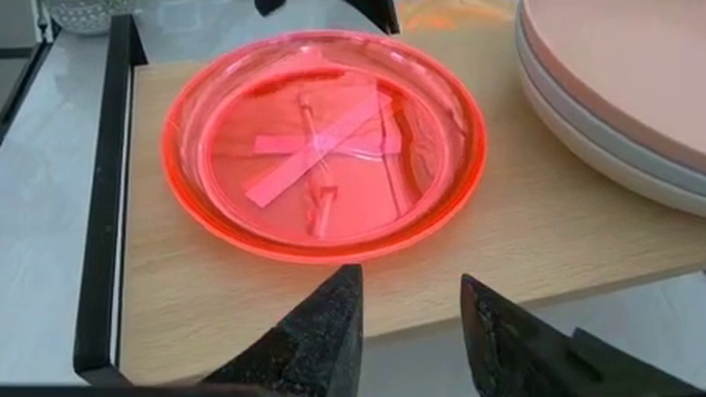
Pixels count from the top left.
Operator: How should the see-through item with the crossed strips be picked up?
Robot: Grip it gently by the rim and keep it level as you lift.
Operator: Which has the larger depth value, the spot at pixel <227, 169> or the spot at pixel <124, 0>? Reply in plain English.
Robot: That's the spot at pixel <124, 0>.
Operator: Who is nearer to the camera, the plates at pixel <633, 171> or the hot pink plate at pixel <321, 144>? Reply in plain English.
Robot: Going with the plates.
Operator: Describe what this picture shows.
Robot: Bright pink and orange-red see-through plates with crossed pink strips showing on them sit on a light wooden surface, next to a stack of pale plates, with dark gripper fingers in front.
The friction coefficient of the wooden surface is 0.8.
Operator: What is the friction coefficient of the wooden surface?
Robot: 0.8
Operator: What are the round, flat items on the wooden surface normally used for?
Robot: Serving or eating food
